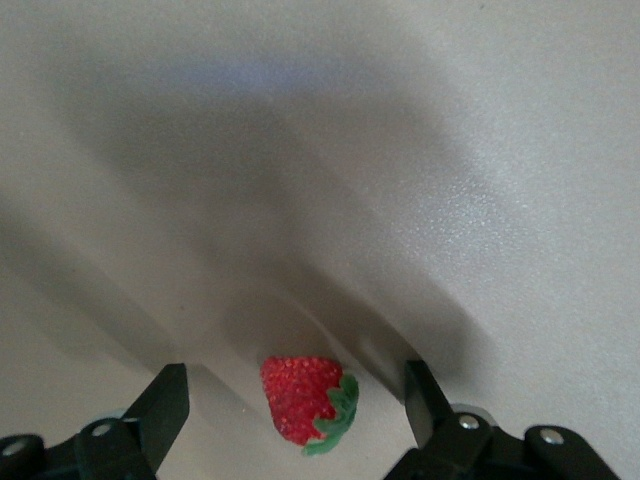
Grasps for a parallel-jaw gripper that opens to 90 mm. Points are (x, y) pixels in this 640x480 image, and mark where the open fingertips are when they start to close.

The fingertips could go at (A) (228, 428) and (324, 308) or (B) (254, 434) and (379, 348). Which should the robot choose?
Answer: B

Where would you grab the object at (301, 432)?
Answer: [[269, 429], [353, 349]]

